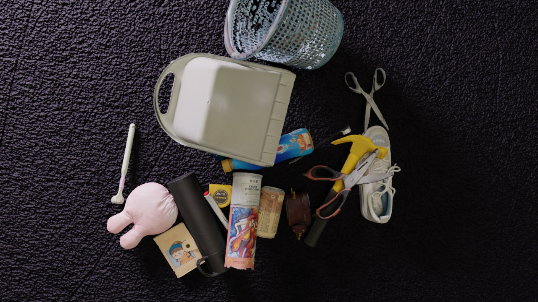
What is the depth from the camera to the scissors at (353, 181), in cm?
90.7
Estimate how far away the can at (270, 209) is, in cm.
92.8
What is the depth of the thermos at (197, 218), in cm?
89.5
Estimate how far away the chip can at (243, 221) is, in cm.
89.0
